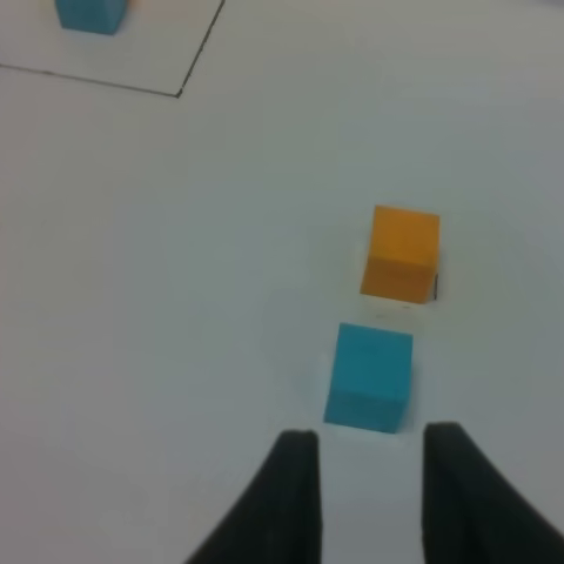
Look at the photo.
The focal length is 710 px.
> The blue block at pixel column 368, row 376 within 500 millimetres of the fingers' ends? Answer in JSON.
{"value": true}
